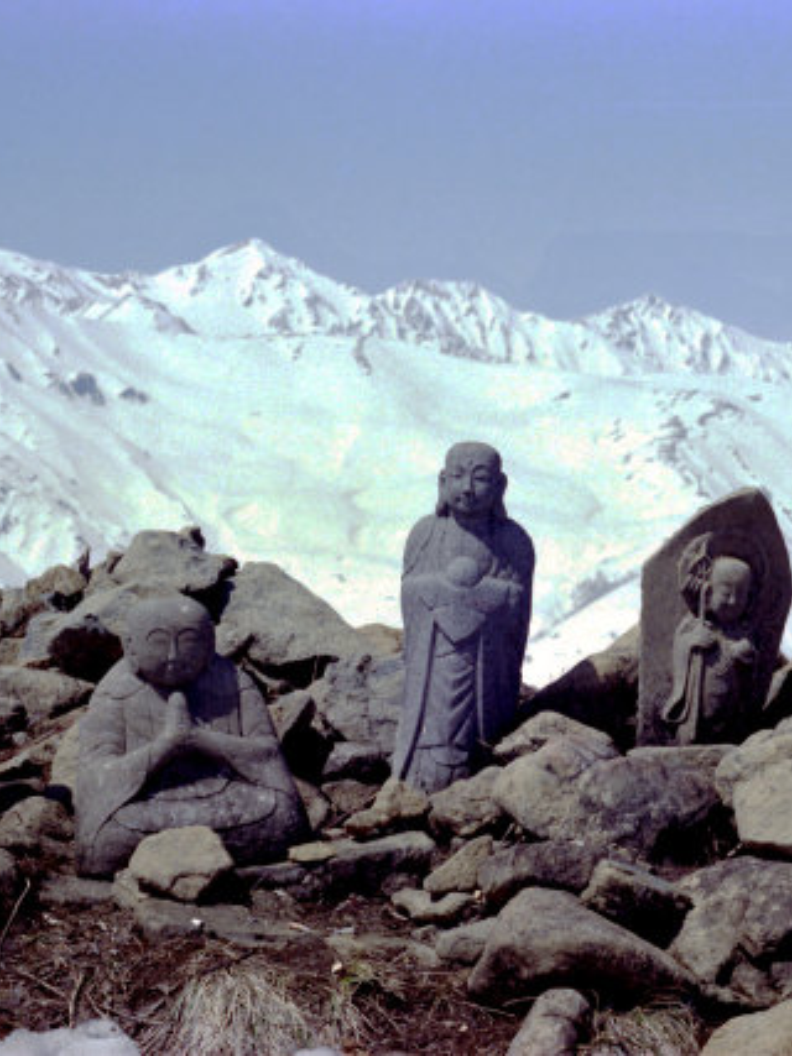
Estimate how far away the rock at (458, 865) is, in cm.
736.7
